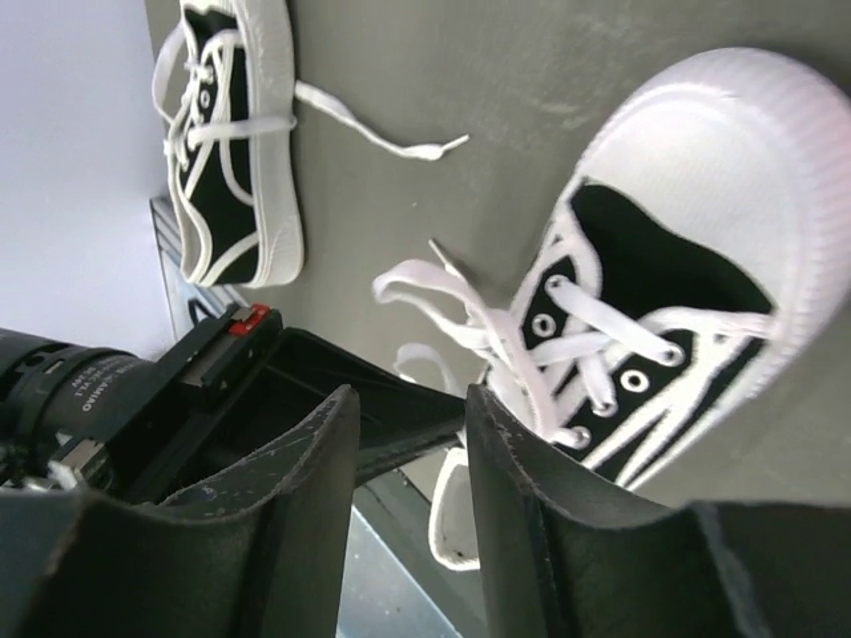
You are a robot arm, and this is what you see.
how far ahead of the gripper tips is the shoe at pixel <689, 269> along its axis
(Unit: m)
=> 0.041 m in the pointing direction.
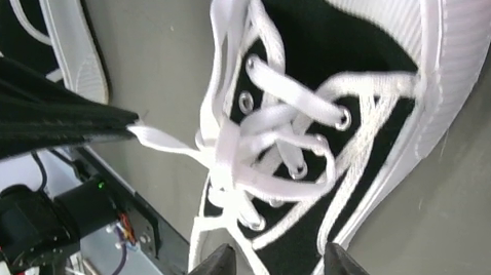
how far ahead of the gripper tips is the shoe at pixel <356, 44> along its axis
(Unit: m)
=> 0.055 m in the pointing direction.
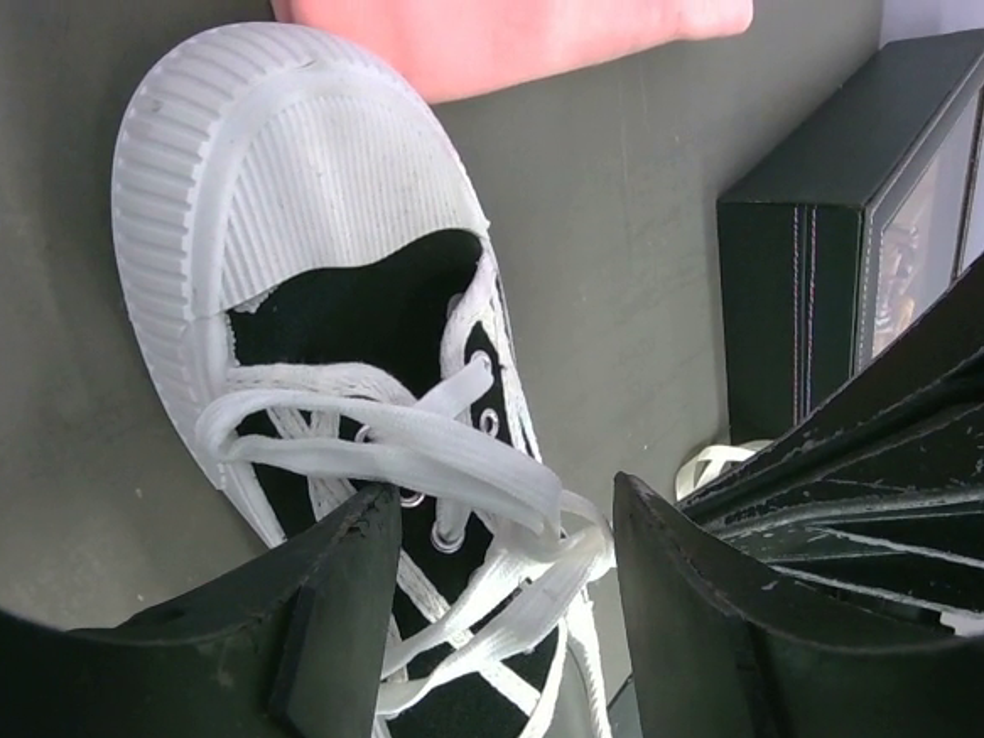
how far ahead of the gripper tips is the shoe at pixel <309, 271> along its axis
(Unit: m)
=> 0.027 m in the pointing direction.
